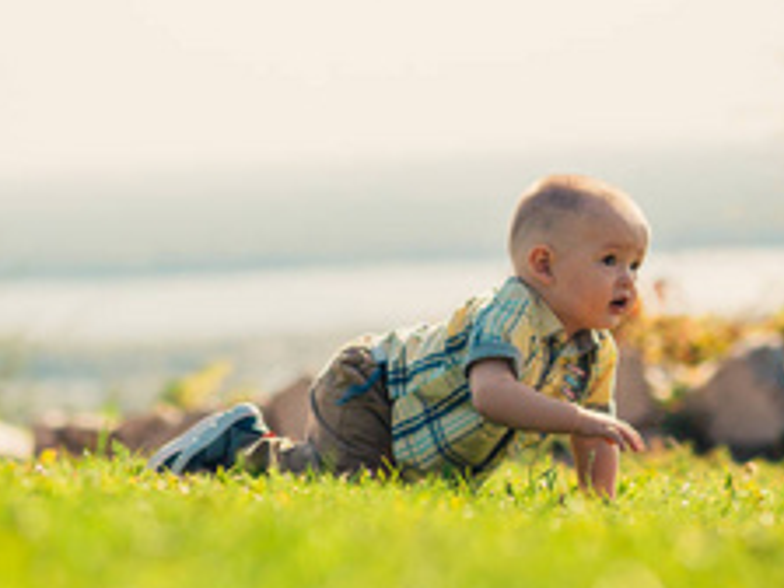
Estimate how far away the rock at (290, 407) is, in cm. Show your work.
Edges: (300, 375), (300, 439)
Physical size ~ 38.2 cm
Size in pixels = 439 - 375 = 64 px
Focal length ~ 1370 px
Depth = focal length * physical size / size in pixels = 1370 * 38.2 / 64 = 817.7 cm
